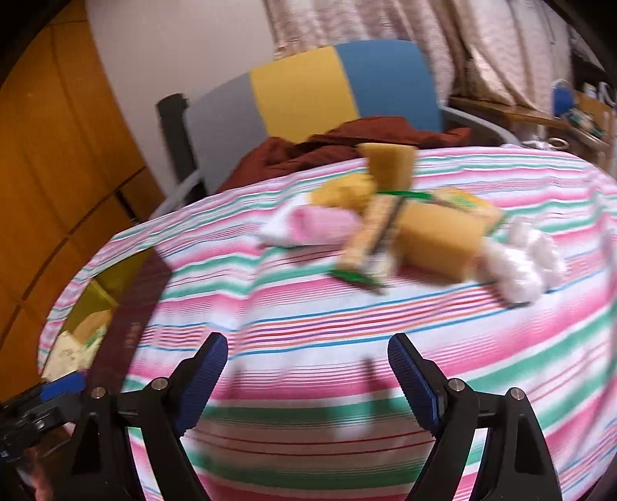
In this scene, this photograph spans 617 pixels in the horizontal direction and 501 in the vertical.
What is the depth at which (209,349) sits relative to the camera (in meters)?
0.094

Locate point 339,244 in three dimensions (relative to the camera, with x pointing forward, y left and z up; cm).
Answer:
(22.6, -3.1, 2.5)

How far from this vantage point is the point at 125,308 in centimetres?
22.2

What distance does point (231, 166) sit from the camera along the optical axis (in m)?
0.958

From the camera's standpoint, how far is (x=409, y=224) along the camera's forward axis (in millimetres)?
157

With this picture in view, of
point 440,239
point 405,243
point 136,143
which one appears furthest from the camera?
point 136,143

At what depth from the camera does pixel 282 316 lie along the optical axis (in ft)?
0.662

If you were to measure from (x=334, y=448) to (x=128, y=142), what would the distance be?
168.2cm

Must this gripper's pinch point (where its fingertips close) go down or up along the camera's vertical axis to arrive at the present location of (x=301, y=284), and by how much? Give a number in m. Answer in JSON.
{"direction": "up", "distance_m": 0.022}

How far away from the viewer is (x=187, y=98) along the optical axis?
0.923 metres

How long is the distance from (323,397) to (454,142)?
0.637 meters

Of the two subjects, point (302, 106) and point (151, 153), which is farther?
point (151, 153)

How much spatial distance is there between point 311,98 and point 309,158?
481 mm

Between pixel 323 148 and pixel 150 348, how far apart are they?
542 mm

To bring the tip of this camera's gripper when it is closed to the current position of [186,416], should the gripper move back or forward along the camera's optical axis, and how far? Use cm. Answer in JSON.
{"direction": "back", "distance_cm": 6.7}

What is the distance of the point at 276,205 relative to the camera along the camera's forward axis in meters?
0.362

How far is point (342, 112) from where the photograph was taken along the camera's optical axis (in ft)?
2.587

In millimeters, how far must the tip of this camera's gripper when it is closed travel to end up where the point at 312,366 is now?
44

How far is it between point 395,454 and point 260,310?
16.7 centimetres

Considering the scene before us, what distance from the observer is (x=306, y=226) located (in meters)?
0.201

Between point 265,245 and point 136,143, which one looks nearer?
point 265,245

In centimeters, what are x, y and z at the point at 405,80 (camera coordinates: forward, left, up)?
(67.7, -40.4, 77.8)

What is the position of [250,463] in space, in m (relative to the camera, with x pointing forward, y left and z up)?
(0.115, 0.037, -0.128)

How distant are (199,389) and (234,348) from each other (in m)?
0.124

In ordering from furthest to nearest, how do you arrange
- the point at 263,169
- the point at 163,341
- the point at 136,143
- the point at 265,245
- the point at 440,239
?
the point at 136,143, the point at 263,169, the point at 265,245, the point at 163,341, the point at 440,239

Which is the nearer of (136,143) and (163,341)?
(163,341)

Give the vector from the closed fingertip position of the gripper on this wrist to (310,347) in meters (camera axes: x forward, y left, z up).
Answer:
(0.042, -0.001, -0.022)
